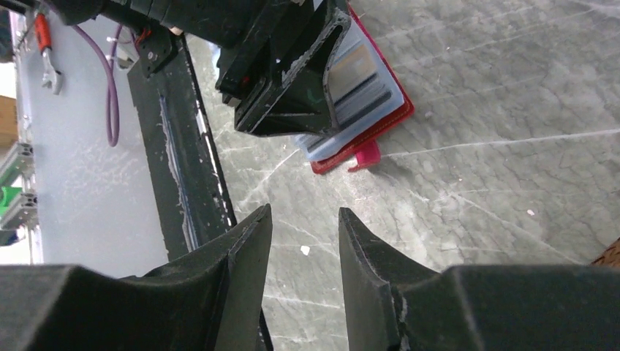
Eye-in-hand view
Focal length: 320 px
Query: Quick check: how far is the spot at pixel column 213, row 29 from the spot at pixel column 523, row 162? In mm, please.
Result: approximately 213 mm
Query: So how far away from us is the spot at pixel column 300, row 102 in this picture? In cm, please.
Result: approximately 21.4 cm
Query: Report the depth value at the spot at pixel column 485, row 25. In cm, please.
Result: approximately 23.4 cm
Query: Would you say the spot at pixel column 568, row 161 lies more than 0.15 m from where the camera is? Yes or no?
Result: yes
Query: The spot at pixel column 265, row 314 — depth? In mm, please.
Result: approximately 316 mm
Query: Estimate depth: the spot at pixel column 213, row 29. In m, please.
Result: approximately 0.171 m
